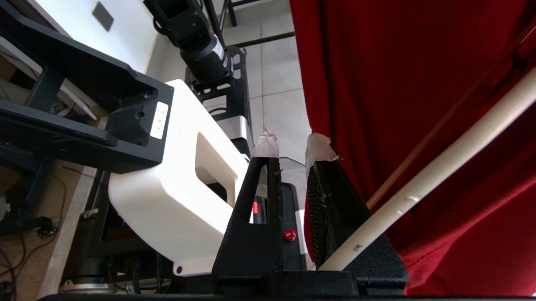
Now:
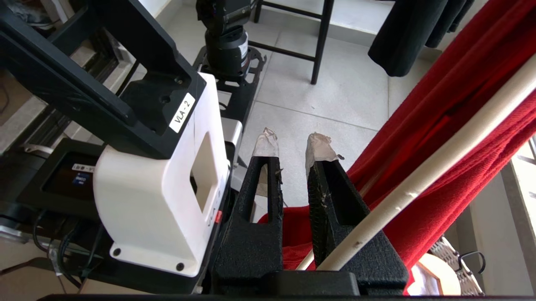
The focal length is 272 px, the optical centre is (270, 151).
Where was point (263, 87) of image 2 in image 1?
[264, 80]
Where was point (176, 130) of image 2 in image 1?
[159, 136]
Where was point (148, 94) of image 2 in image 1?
[125, 117]
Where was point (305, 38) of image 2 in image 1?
[286, 17]
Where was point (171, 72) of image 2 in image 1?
[139, 91]
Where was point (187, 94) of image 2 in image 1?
[159, 103]
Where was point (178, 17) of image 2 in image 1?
[167, 54]
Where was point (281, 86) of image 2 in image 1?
[281, 72]
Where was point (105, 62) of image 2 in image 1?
hidden
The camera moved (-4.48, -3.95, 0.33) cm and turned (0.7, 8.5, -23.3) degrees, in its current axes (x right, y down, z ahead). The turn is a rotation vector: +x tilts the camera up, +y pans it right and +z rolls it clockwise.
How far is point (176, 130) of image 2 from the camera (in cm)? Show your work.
In image 1: (159, 136)
Lens distortion: small
Corrected for the turn = (159, 136) rotated by (-0.7, -8.5, 23.3) degrees = (126, 84)
Parallax in x = 126 - 176 = -50 px
Pixels from centre = 126 - 270 = -144 px
Depth = (focal length · move right - pixels from centre · move ahead) / parallax = (272 · (-4.48) - (-144) · 0.33) / (-50) = (-1218.56 - (-47.52)) / (-50) = -1171.04 / (-50) = 23.4 cm
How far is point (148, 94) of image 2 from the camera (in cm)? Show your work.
In image 1: (125, 117)
Lens distortion: small
Corrected for the turn = (125, 117) rotated by (-0.7, -8.5, 23.3) degrees = (98, 49)
Parallax in x = 98 - 148 = -50 px
Pixels from centre = 98 - 270 = -172 px
Depth = (focal length · move right - pixels from centre · move ahead) / parallax = (272 · (-4.48) - (-172) · 0.33) / (-50) = (-1218.56 - (-56.76)) / (-50) = -1161.8 / (-50) = 23.2 cm
